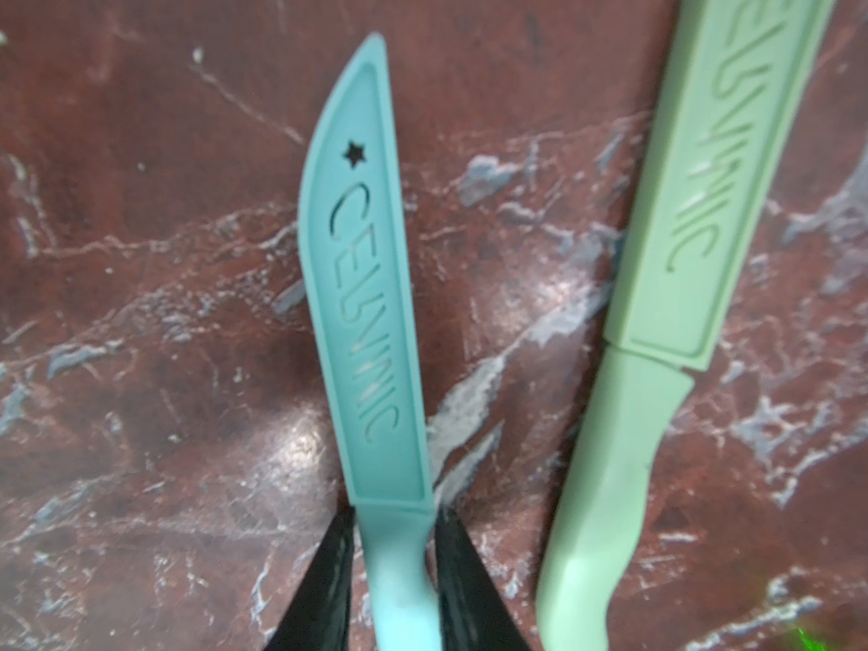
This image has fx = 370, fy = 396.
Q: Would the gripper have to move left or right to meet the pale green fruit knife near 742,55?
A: Right, no doubt.
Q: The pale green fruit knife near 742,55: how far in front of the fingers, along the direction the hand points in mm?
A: Approx. 7 mm.
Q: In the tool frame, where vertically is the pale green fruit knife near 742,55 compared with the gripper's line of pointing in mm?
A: Jog 97 mm up.
